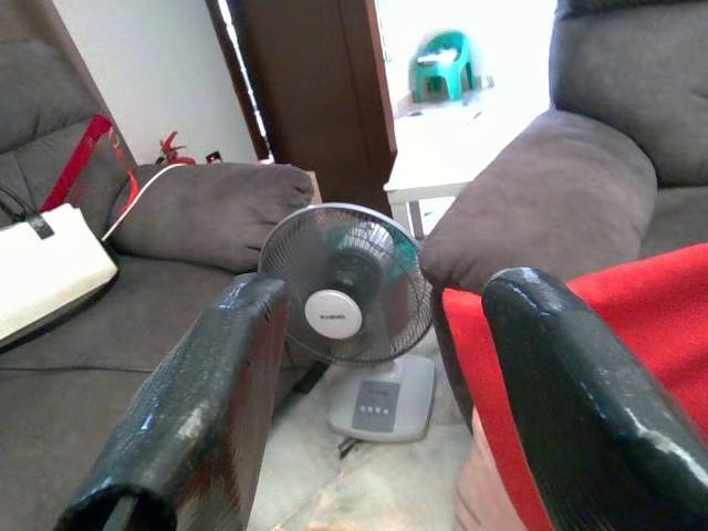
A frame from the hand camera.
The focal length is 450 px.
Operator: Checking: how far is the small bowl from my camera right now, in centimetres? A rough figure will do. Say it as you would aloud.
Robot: Not in this picture.
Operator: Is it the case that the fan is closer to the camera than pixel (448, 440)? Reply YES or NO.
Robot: YES.
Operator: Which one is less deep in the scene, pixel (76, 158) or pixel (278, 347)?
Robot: Pixel (278, 347).
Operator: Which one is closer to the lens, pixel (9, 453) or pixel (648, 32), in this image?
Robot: Pixel (9, 453).
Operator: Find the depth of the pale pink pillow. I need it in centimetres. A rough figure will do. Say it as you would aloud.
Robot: Not found.
